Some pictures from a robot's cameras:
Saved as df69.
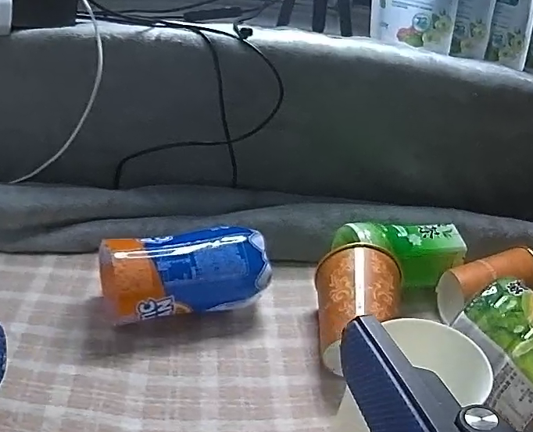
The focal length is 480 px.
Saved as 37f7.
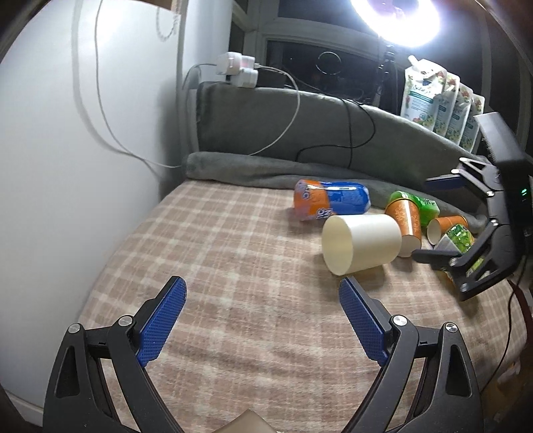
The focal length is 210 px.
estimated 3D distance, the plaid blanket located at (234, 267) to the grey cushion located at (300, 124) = 30 cm
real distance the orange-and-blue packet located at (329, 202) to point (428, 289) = 21 cm
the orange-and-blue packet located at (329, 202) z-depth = 29 cm
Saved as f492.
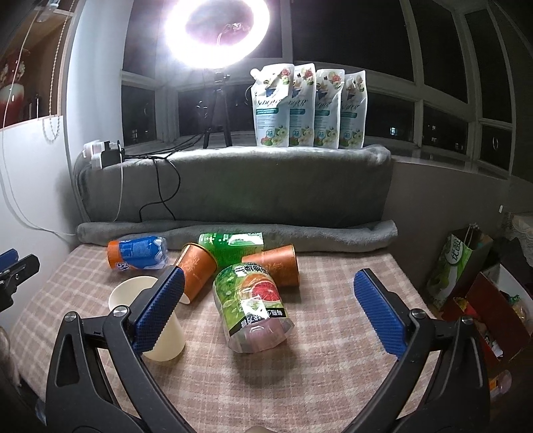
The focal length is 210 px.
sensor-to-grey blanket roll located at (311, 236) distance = 39 cm
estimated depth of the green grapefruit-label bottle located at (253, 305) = 20 cm
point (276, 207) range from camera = 43 cm
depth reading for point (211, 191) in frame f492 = 42 cm
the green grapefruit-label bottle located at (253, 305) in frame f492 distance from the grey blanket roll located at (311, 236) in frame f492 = 22 cm
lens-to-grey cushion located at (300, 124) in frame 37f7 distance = 37 cm
